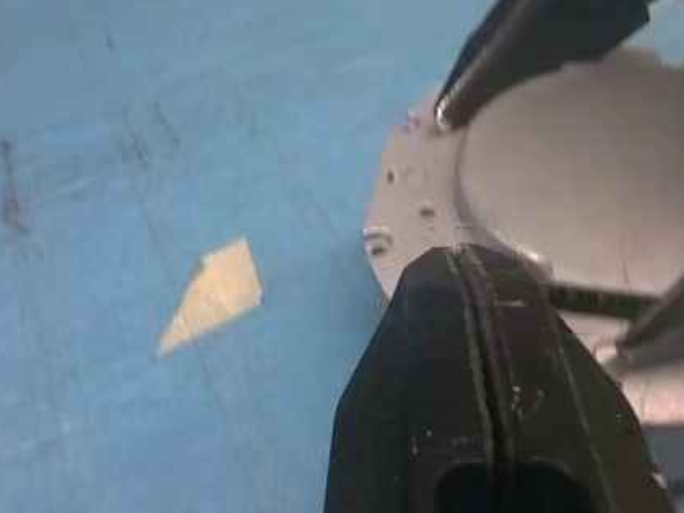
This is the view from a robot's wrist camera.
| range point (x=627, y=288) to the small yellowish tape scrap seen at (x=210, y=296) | 10.9 centimeters. |
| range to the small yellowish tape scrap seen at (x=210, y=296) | 17.2 centimeters. |
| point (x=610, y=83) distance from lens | 12.9 centimeters. |
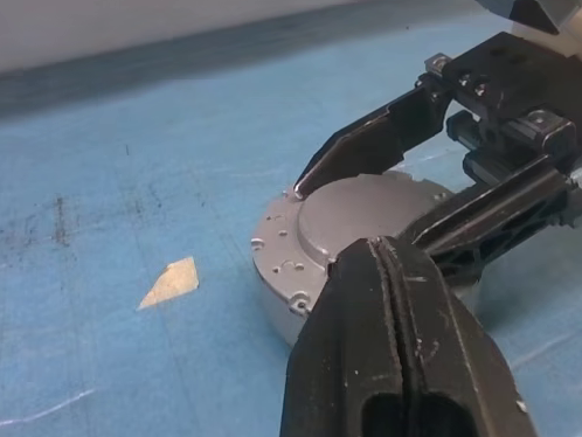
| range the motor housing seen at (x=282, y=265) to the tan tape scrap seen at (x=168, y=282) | 8.2 centimeters. |
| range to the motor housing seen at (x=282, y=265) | 16.9 centimeters. |
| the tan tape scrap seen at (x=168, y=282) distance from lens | 22.7 centimeters. |
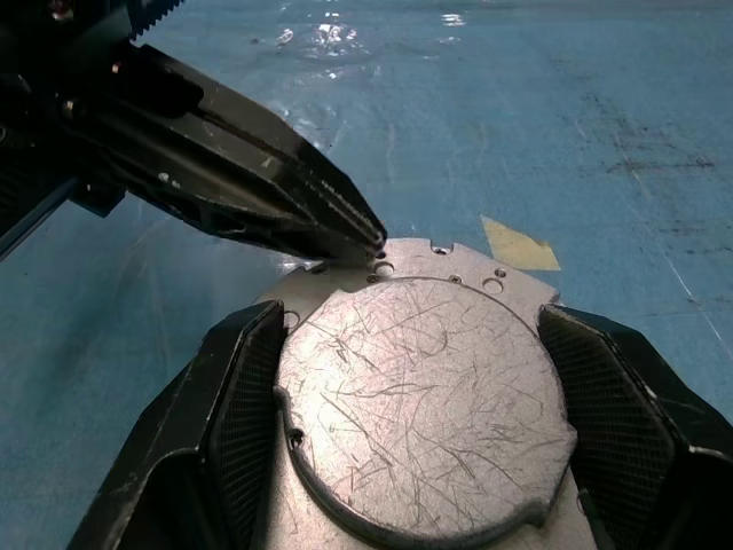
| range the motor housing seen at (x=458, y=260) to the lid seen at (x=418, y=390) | 4.0 centimeters. |
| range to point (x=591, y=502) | 7.4 centimeters. |
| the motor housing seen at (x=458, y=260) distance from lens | 11.2 centimeters. |
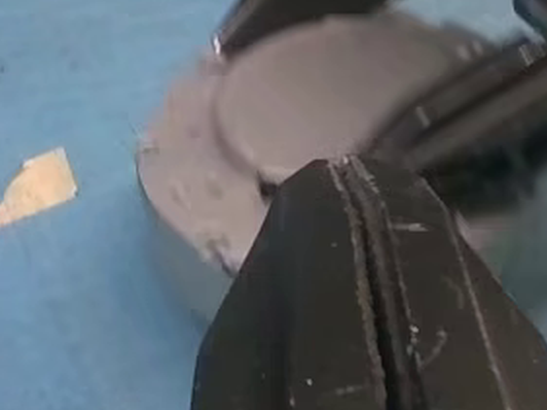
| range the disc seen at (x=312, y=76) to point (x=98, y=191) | 8.5 centimeters. |
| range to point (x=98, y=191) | 22.7 centimeters. |
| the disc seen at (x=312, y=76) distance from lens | 17.3 centimeters. |
